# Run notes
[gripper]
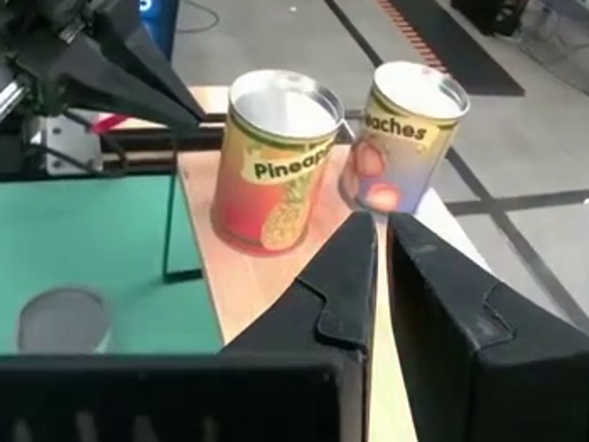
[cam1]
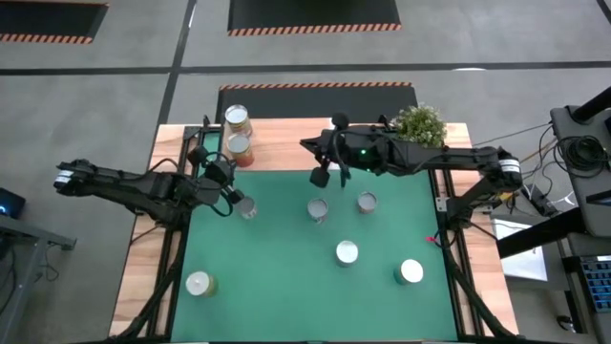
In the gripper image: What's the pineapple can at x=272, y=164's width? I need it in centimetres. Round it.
6
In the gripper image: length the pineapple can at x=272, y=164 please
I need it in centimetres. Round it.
11
